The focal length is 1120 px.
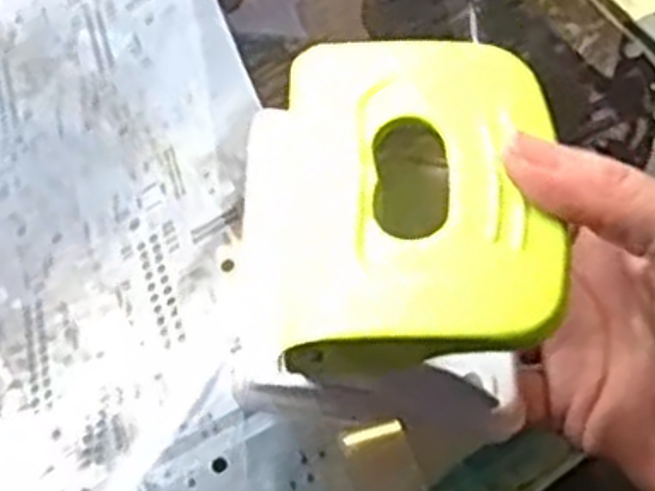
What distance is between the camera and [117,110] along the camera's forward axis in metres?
0.391

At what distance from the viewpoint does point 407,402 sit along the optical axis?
0.310 meters

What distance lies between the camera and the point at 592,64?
445 millimetres

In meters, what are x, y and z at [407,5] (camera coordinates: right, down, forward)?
(0.034, -0.101, 0.466)

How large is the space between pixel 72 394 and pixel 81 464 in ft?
0.089

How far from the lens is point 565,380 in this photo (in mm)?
340

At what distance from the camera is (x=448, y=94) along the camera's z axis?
31.3 centimetres

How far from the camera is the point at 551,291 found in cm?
27.8

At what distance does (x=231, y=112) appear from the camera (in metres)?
0.357

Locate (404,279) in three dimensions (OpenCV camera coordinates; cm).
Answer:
(1.9, 0.8, 27.9)

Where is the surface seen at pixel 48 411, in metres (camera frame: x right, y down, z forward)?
(-0.089, 0.052, 0.366)

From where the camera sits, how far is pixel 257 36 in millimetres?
461

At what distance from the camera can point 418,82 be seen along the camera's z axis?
31.5cm

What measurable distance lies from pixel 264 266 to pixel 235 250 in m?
0.013

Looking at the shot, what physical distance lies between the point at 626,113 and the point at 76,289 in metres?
0.216
